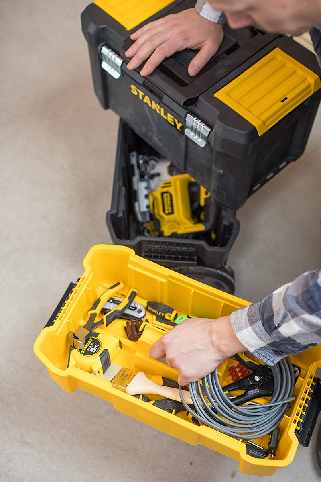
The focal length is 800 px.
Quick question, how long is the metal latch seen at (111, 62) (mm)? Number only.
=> 62
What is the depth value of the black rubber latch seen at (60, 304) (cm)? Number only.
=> 128
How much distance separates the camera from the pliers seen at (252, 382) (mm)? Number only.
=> 1248
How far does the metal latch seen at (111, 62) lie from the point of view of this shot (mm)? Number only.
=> 1355
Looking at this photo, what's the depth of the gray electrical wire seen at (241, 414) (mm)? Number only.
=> 1197
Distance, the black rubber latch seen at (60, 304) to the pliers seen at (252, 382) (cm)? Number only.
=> 33
